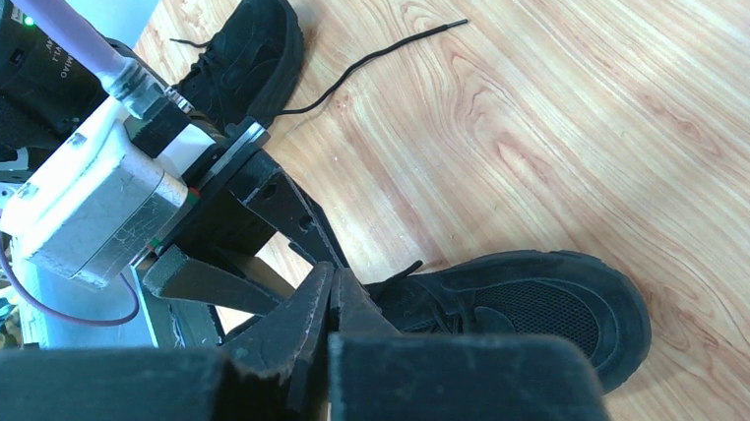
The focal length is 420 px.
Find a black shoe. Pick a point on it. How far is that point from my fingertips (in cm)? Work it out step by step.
Where the fingertips would meet: pixel (334, 273), depth ≈ 14.9 cm
Black shoe: pixel (237, 84), depth ≈ 41.8 cm
Ahead = object depth − fingertip depth = 41.8 − 14.9 = 26.9 cm
Right of the fingertips ≈ -10.7 cm
Down from the fingertips ≈ -15.5 cm
Distance = √(ahead² + right² + down²) = √(26.9² + (-10.7)² + (-15.5)²) = 32.8 cm
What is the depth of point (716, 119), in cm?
23.7
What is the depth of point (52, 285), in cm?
80.7
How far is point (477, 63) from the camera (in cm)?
32.7
